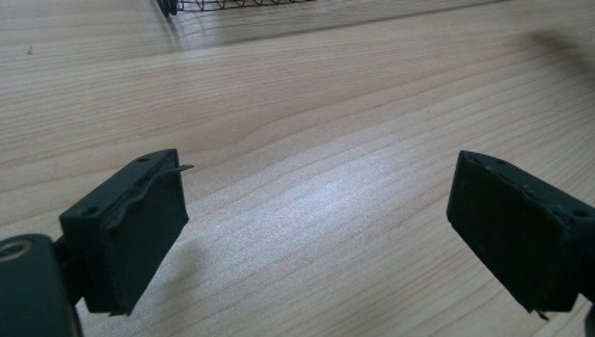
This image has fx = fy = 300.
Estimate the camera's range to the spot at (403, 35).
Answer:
roughly 22.8 cm
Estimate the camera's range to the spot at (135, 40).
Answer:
roughly 17.2 cm
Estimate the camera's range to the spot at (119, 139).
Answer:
roughly 13.8 cm
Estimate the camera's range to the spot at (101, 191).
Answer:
roughly 7.0 cm
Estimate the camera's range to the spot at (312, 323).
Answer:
roughly 11.5 cm
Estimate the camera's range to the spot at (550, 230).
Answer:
roughly 6.3 cm
